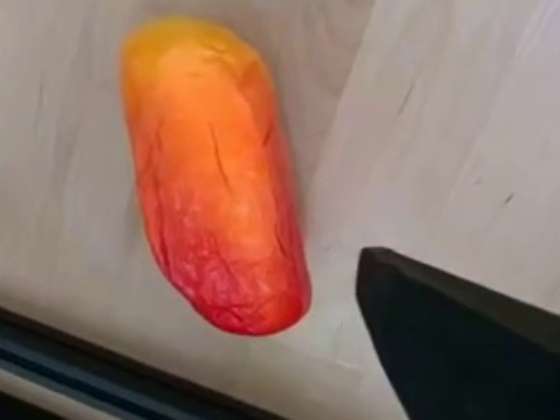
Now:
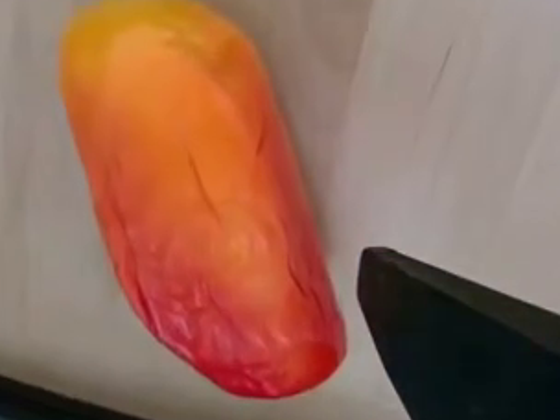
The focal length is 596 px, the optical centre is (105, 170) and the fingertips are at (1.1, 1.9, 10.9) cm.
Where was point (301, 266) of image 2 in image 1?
[285, 234]
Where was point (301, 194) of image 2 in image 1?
[290, 181]
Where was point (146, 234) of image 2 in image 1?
[174, 196]
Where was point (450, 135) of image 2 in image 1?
[407, 150]
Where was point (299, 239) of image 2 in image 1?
[286, 213]
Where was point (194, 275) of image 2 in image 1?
[205, 231]
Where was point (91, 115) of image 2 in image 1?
[141, 105]
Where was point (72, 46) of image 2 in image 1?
[132, 54]
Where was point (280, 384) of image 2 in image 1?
[258, 323]
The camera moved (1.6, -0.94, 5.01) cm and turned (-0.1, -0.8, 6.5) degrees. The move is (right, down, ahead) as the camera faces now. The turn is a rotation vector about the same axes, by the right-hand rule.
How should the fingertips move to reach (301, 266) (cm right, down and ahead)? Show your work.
Match in image 1: (285, 234)
Lens distortion: small
With the camera's turn undone = (285, 234) rotated by (0.1, 0.8, -6.5) degrees = (300, 212)
Shift in y = 212 − 266 = -54 px
Pixels from centre = 212 − 170 = 42 px
Depth = (focal length × move down − pixels from centre × move ahead) / shift = (596 × (-0.94) − 42 × 5.01) / (-54) = (-560.24 − 210.42) / (-54) = -770.66 / (-54) = 14.3 cm
Right of the camera = (x − centre x) × depth / focal length = (301 − 105) × 14.3 / 596 = 4.7 cm
Down from the camera = (y − centre y) × depth / focal length = (266 − 170) × 14.3 / 596 = 2.3 cm
From the fingertips = (right, down, depth) − fingertips = (4.7, 2.3, 14.3) − (1.1, 1.9, 10.9) = (3.6, 0.4, 3.4) cm
If I closed now, would that point be between the fingertips? no
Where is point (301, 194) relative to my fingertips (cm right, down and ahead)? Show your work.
Match in image 1: (290, 181)
Lens distortion: small
With the camera's turn undone = (290, 181) rotated by (0.1, 0.8, -6.5) degrees = (299, 158)
Shift in y = 158 − 194 = -36 px
Pixels from centre = 158 − 170 = -12 px
Depth = (focal length × move down − pixels from centre × move ahead) / shift = (596 × (-0.94) − (-12) × 5.01) / (-36) = (-560.24 − (-60.12)) / (-36) = -500.12 / (-36) = 13.9 cm
Right of the camera = (x − centre x) × depth / focal length = (301 − 105) × 13.9 / 596 = 4.6 cm
Down from the camera = (y − centre y) × depth / focal length = (194 − 170) × 13.9 / 596 = 0.6 cm
From the fingertips = (right, down, depth) − fingertips = (4.6, 0.6, 13.9) − (1.1, 1.9, 10.9) = (3.5, -1.3, 3.0) cm
If I closed now, would that point be between the fingertips? no
